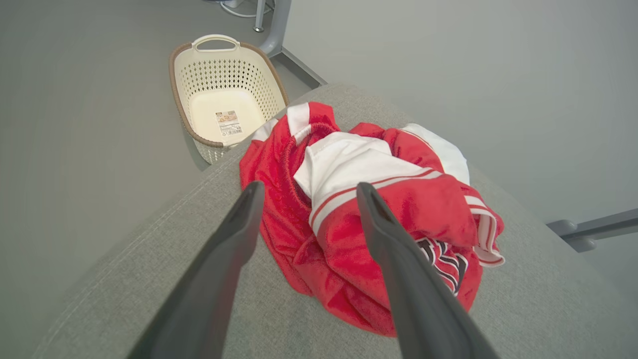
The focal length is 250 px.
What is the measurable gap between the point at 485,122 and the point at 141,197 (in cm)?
82.7

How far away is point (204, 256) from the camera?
0.069 m

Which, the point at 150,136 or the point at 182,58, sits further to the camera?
the point at 150,136

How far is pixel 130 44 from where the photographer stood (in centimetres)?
78.5

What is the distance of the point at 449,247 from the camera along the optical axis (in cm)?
20.1

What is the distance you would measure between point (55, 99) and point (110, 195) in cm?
34.5

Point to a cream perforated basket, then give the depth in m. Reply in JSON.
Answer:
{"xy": [224, 75], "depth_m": 0.702}

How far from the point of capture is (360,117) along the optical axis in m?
0.349

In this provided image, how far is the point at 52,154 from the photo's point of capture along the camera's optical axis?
56.7cm

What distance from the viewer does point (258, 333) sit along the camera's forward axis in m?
0.194

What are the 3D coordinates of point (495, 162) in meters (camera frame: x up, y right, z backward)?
(0.027, 0.446, -0.606)

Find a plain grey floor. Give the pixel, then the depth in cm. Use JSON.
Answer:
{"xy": [75, 125], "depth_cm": 61.5}

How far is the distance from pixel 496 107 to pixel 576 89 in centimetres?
13.3

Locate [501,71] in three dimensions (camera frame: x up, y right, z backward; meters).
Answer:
(0.208, 0.374, -0.487)

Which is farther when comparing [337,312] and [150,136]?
[150,136]

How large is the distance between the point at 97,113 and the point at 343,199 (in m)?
0.801

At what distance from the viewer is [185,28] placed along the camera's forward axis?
0.890 metres

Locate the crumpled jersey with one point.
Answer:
(398,215)

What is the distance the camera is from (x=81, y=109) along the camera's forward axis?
0.638m

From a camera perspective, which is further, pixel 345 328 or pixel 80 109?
pixel 80 109
